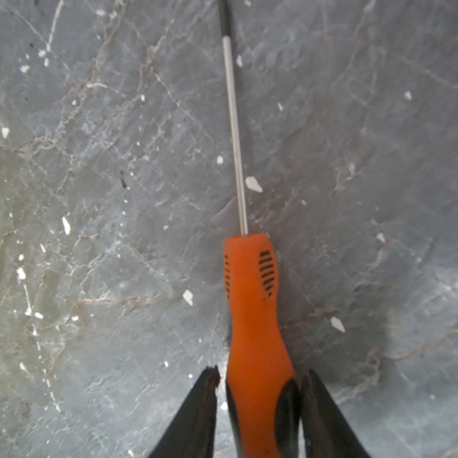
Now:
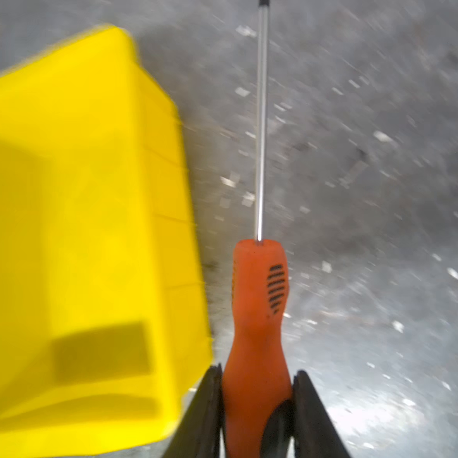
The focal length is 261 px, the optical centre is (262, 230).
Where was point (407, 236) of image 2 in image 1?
[157, 126]
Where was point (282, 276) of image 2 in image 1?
moved
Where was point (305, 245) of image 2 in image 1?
[16, 192]
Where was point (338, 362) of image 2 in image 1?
[116, 368]
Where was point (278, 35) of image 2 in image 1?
out of view
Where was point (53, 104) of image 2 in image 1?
out of view
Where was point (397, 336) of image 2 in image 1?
[183, 311]
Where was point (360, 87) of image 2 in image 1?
out of view
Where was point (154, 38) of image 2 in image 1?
out of view
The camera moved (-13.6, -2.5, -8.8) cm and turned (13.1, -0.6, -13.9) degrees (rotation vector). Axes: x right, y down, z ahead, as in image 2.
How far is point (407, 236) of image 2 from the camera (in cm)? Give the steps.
Same point in image 1: (157, 126)
Lens distortion: small, but non-square pixels can throw off triangulation
Depth ≈ 19.0 cm
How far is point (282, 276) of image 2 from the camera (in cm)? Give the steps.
Same point in image 1: it moved, so can't triangulate
Depth ≈ 8.6 cm
